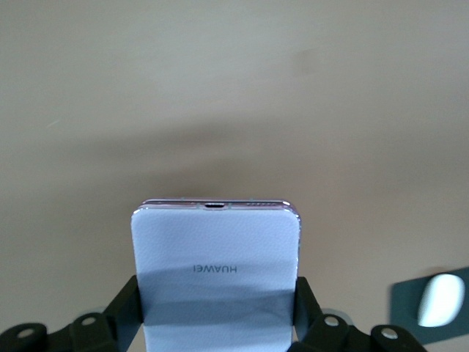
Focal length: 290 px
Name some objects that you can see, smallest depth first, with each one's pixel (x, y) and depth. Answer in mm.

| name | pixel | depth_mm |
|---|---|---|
| white computer mouse | [442, 298] | 493 |
| dark green mouse pad | [406, 296] | 505 |

